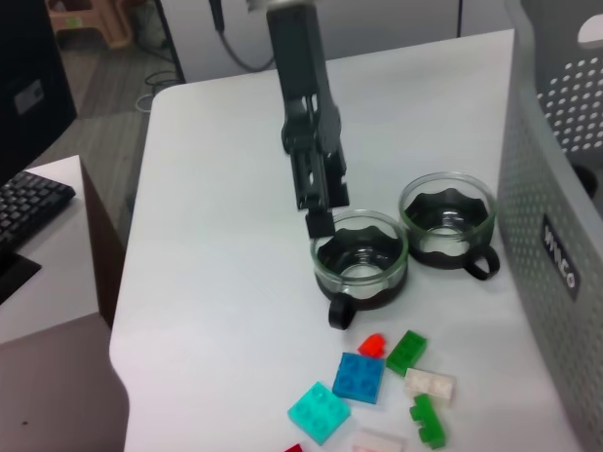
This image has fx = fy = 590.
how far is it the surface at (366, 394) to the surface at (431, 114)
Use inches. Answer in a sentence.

Taking depth into account, the surface at (366, 394) and the surface at (431, 114) are 13.0 in apart.

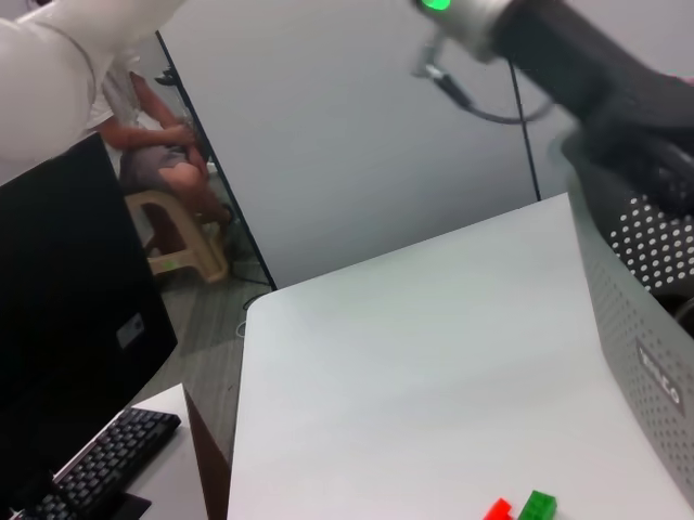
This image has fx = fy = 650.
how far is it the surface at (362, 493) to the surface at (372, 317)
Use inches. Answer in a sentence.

Taking depth into account, the surface at (362, 493) and the surface at (372, 317) are 9.0 in apart.

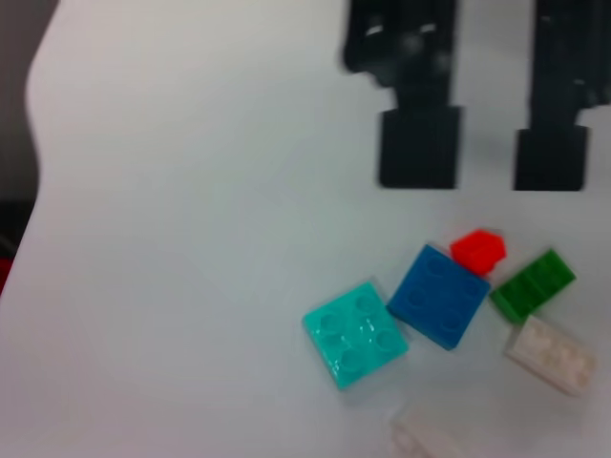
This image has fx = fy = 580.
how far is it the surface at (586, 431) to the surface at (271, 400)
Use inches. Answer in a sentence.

Taking depth into account, the surface at (586, 431) and the surface at (271, 400) are 4.9 in apart.

